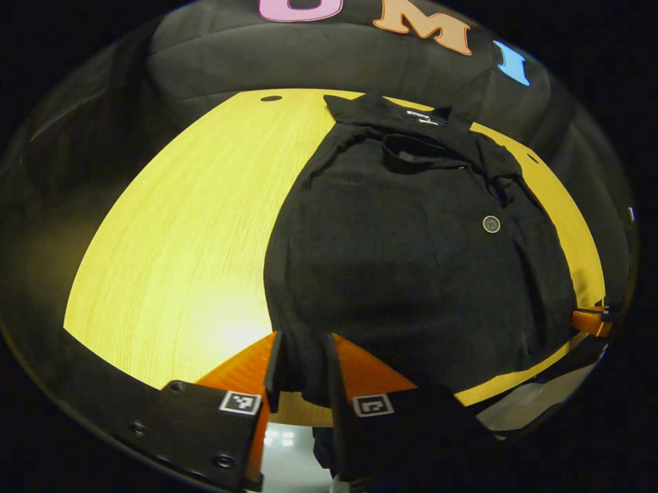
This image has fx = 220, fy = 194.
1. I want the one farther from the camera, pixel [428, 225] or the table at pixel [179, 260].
pixel [428, 225]
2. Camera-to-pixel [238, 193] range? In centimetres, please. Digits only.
18.6
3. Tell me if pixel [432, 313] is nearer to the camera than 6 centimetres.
no
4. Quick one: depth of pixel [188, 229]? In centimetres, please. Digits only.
15.7
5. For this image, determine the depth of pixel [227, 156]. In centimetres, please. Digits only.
22.4
